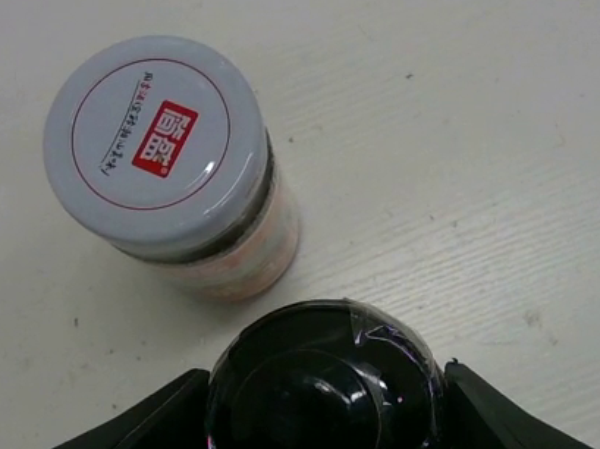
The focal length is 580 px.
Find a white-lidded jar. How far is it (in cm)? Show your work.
Location: (160, 162)
Endpoints: (126, 253), (240, 74)
Apparent size = sqrt((240 - 126)^2 + (253 - 74)^2) = 212 px
True size ≈ 5.9 cm
Depth = focal length * true size / apparent size = 580 * 5.9 / 212 = 16.1 cm
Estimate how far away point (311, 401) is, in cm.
11.4
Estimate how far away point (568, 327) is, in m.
0.239
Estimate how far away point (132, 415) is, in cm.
10.9
